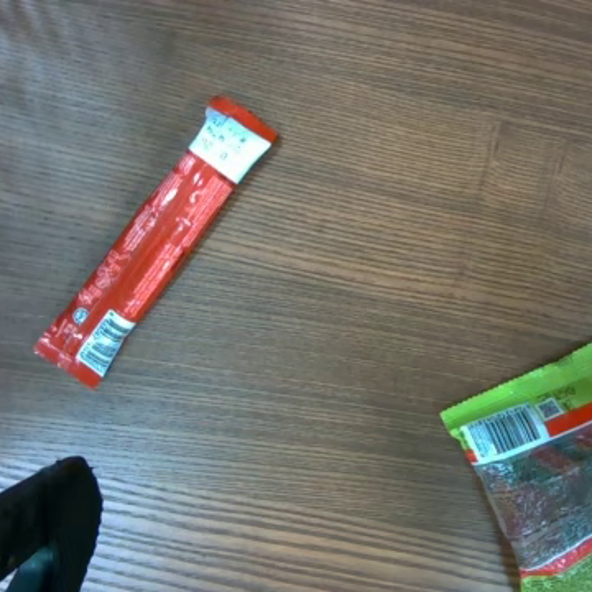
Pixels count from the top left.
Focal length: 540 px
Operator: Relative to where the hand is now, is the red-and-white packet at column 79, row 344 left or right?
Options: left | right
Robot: left
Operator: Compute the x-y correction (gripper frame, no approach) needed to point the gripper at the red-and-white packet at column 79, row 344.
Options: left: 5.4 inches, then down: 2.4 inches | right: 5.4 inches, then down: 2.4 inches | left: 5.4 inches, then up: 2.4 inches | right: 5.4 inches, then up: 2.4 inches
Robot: left: 5.4 inches, then down: 2.4 inches
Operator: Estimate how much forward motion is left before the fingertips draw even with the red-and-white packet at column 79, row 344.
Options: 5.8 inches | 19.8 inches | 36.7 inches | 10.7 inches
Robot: 5.8 inches
